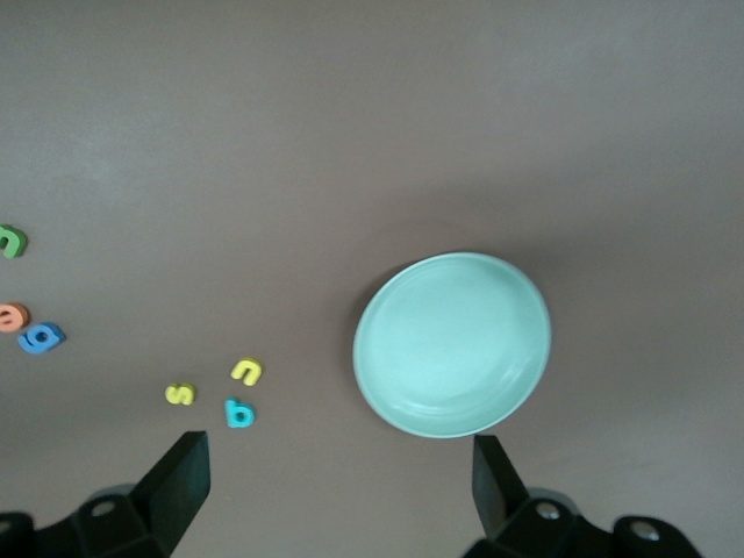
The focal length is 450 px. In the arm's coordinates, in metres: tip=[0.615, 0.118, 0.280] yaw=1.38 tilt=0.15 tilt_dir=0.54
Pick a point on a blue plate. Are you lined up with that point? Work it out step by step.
Blue plate: at (453, 337)
Spot straight below the gripper: (332, 277)
Gap right in the picture: about 0.124 m
Gap up in the picture: about -0.068 m
Picture right, in the arm's axes = (cos(yaw), sin(yaw)) = (cos(1.38), sin(1.38)) = (0.190, 0.982)
Picture up, in the arm's axes = (-sin(yaw), cos(yaw)) = (-0.982, 0.190)
Move = gap right * picture right + gap up * picture up = 0.124 * (0.190, 0.982) + (-0.068) * (-0.982, 0.190) = (0.090, 0.109) m
Target = tip + move = (0.615, 0.118) + (0.090, 0.109) = (0.705, 0.227) m
Length of the move = sqrt(0.090^2 + 0.109^2) = 0.141 m
Lined up (within 0.02 m)? 0.141 >= 0.02, so no
